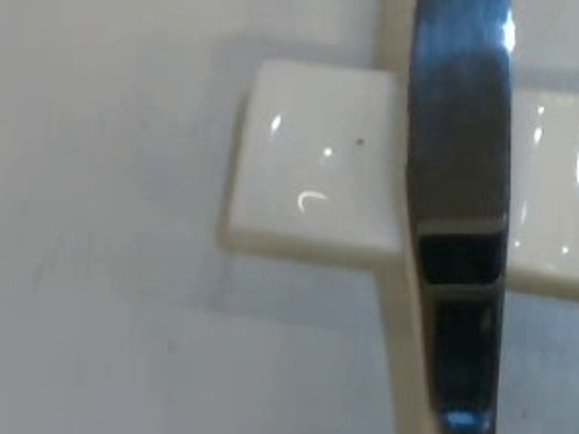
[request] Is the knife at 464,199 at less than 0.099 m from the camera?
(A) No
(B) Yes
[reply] A
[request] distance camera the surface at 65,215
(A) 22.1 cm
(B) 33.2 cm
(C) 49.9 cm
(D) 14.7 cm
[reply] A
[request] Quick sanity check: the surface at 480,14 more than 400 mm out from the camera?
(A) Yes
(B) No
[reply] B
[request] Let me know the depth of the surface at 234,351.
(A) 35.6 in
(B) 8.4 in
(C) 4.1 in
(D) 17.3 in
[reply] B
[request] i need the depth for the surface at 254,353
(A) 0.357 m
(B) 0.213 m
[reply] B
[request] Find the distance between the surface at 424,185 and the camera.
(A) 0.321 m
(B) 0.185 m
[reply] B
